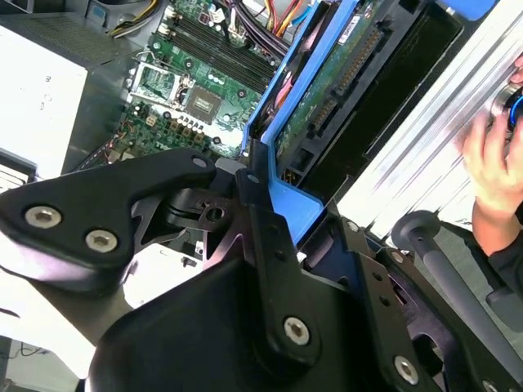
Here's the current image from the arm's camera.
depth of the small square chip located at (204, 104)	0.427 meters.
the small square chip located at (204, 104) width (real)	0.040 meters.
